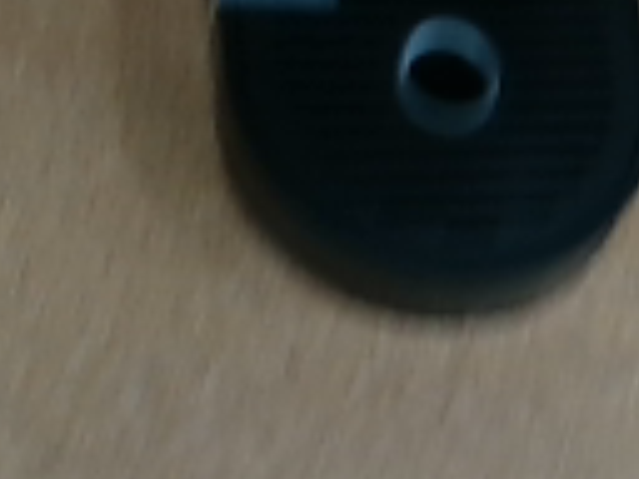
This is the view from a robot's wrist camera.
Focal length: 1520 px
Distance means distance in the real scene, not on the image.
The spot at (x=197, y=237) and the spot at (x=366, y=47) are 67 mm apart.
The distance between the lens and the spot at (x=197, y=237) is 405 mm.
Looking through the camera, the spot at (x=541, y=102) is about 402 mm away.
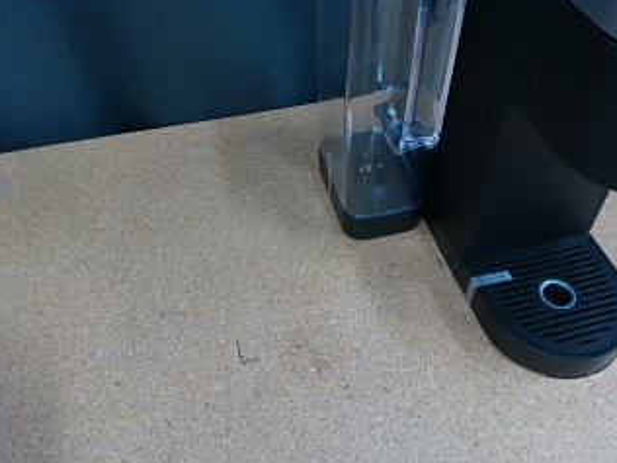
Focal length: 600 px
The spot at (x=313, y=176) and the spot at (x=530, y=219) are 221 mm apart.
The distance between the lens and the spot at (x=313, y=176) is 608 mm.
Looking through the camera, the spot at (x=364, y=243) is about 550 mm away.
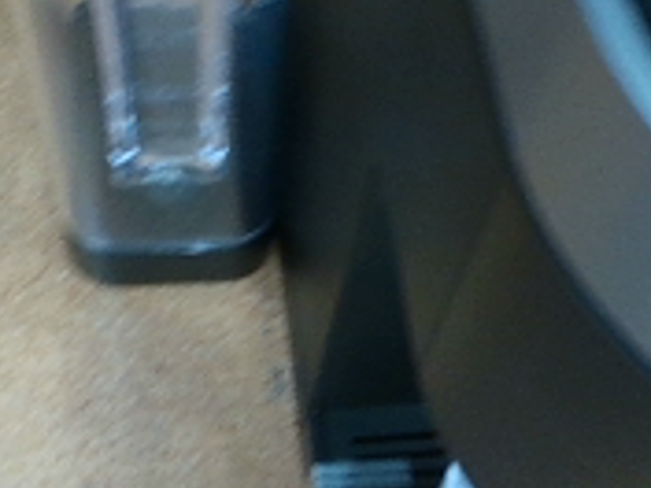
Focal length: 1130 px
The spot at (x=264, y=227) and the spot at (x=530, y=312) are 263 mm apart.
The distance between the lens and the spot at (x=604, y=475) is 163 mm.
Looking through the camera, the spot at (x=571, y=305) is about 145 mm away.
